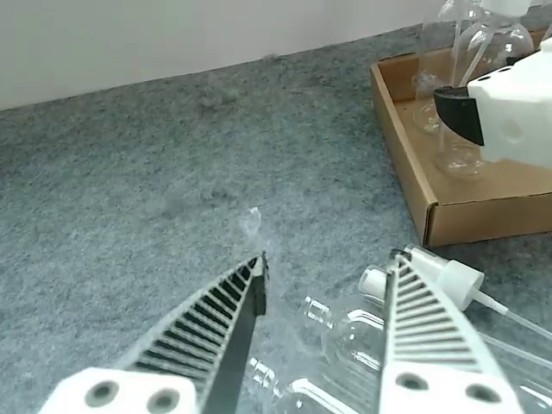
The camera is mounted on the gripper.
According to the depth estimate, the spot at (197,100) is 40 cm from the camera.
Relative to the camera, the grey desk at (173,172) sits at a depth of 33 cm.
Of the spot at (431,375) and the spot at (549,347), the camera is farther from the spot at (549,347).
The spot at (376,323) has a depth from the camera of 22 cm.
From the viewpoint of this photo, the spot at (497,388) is 7 cm away.
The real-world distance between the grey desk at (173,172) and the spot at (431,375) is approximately 29 cm.
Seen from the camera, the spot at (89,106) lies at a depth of 43 cm.
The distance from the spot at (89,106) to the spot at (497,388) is 46 cm.
